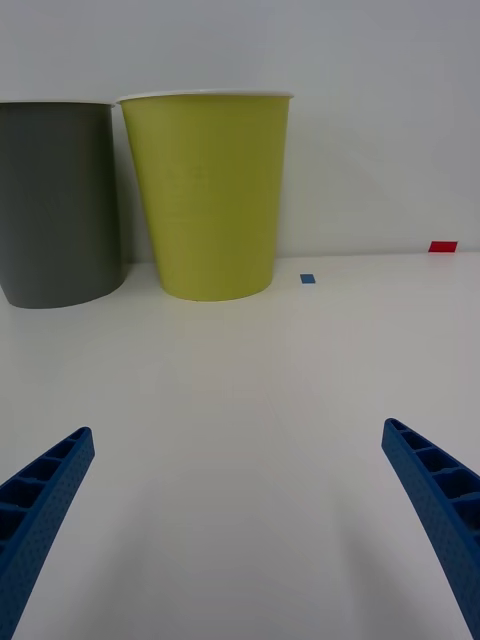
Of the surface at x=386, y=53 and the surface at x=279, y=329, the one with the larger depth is the surface at x=386, y=53.
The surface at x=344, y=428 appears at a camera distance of 28.4 centimeters.
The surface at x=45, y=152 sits 41.3 centimeters from the camera.
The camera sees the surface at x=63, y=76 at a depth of 53.6 centimeters.
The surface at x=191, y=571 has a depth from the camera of 19.5 centimeters.
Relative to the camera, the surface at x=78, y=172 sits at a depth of 44.2 centimeters.
